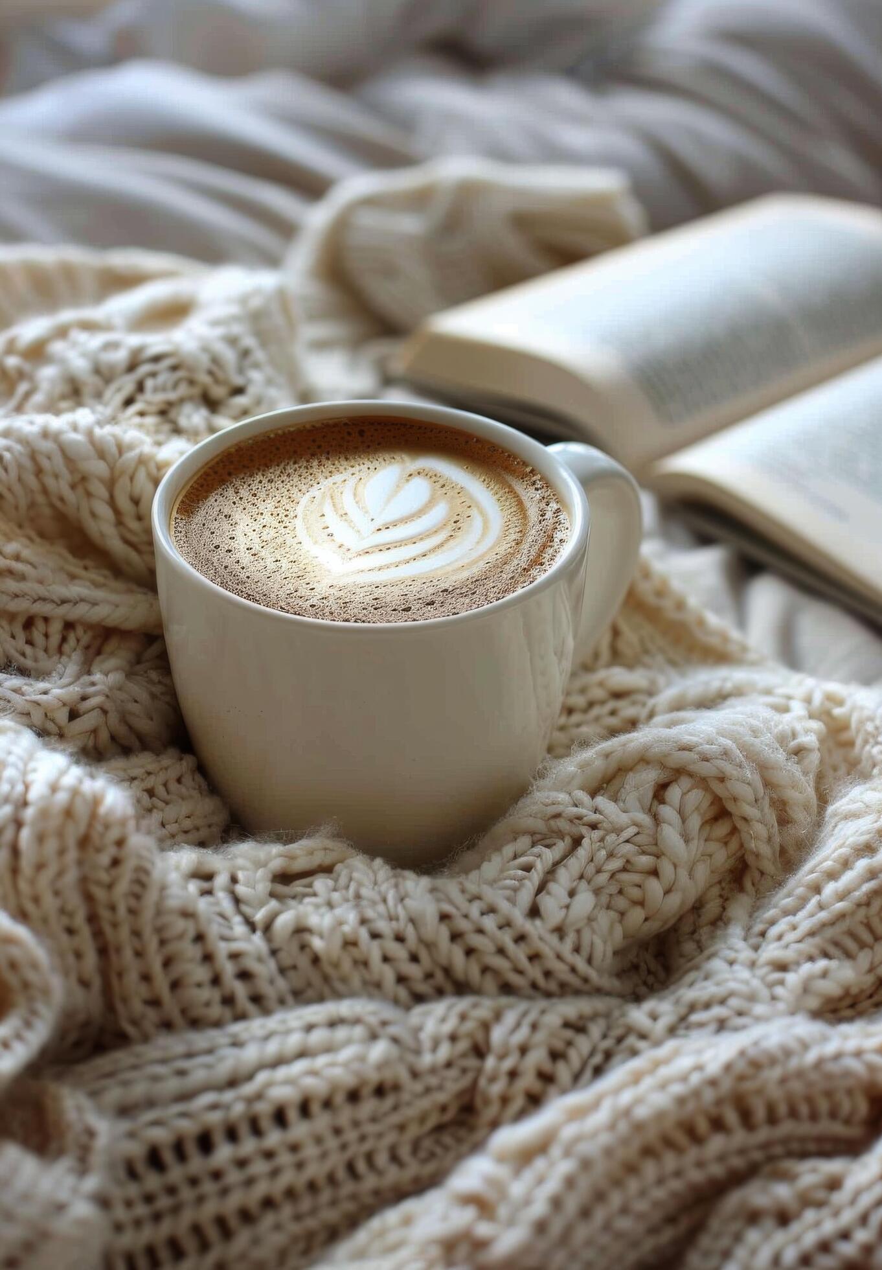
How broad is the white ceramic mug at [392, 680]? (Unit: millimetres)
Roughly 99 millimetres

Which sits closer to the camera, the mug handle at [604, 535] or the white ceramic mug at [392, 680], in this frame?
The white ceramic mug

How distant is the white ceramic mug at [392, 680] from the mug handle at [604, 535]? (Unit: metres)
Roughly 0.100 metres

